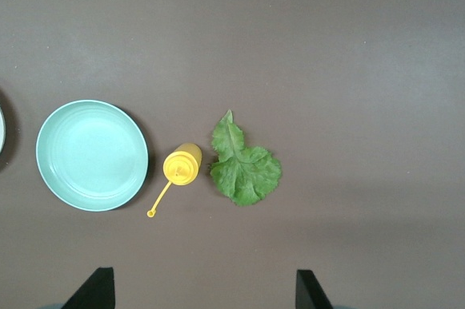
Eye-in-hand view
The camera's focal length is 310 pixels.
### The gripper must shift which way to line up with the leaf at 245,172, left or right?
Hmm, right.

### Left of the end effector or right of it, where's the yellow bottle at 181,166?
That's left.

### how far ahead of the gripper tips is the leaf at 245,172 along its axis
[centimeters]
Close to 39.1cm.

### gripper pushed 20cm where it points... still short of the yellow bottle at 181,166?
yes

